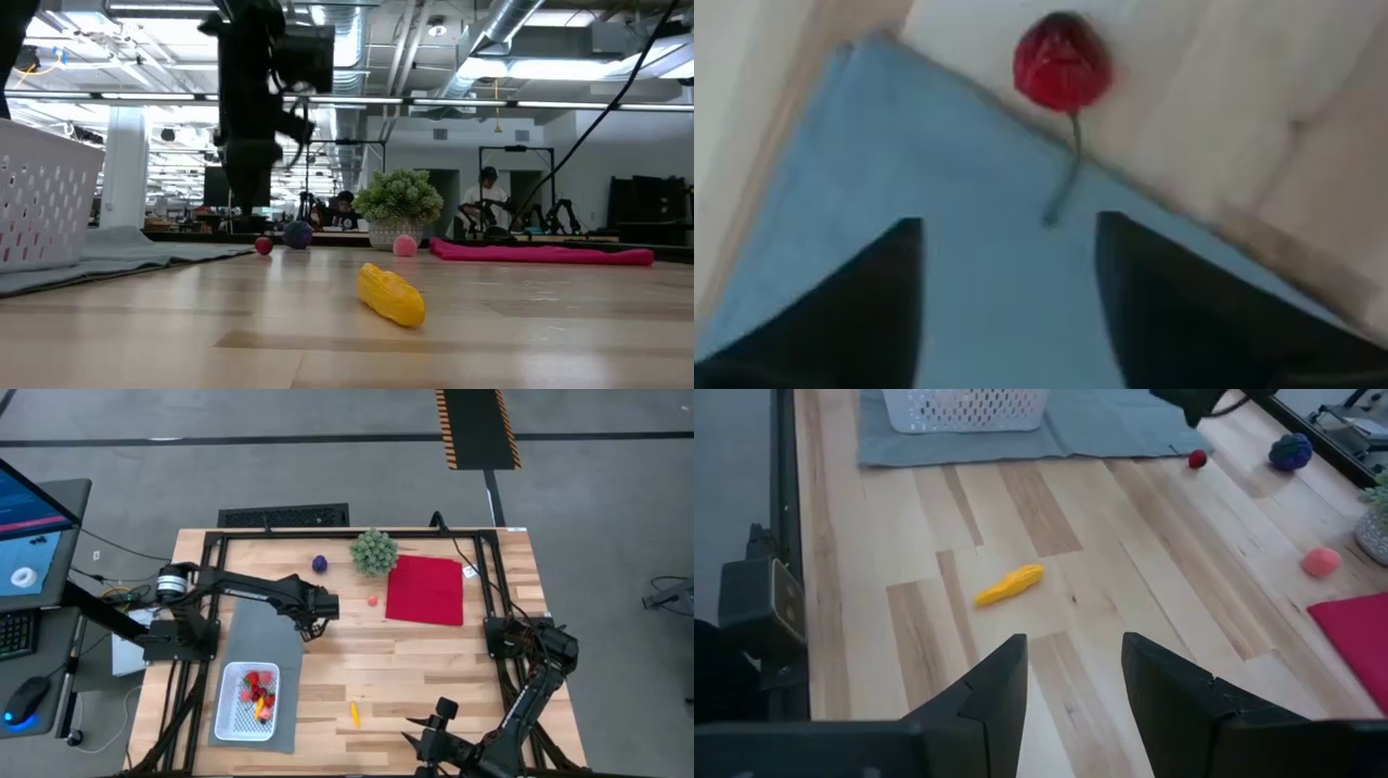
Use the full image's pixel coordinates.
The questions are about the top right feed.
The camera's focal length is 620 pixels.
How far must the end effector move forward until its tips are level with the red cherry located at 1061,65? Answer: Around 1.9 in
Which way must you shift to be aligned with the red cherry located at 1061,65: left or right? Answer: Right
